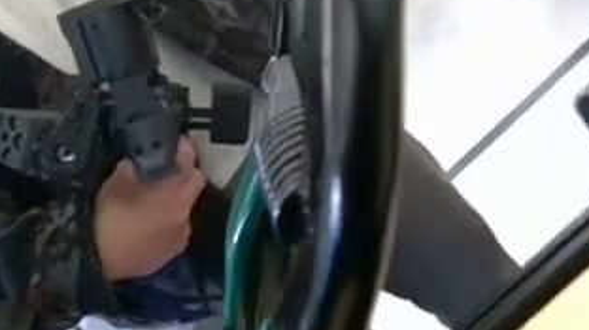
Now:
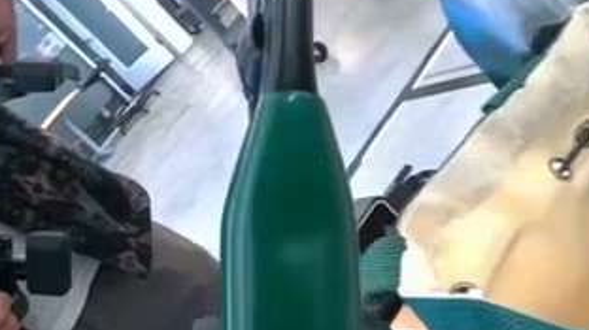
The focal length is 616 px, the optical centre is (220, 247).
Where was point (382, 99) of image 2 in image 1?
out of view
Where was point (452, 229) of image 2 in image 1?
out of view
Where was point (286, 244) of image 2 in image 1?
moved
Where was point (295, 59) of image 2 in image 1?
moved
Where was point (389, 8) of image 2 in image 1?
out of view
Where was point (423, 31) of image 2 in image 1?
out of view
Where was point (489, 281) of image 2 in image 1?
out of view
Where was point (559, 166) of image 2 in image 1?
out of view
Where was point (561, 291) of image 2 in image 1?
out of view
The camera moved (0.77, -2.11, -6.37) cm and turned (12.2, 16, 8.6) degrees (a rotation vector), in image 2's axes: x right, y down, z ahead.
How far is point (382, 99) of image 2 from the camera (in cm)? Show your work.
Match in image 1: out of view, so can't triangulate
Estimated depth ≈ 269.5 cm
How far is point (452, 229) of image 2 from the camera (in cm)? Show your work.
Match in image 1: out of view, so can't triangulate
Estimated depth ≈ 21.8 cm
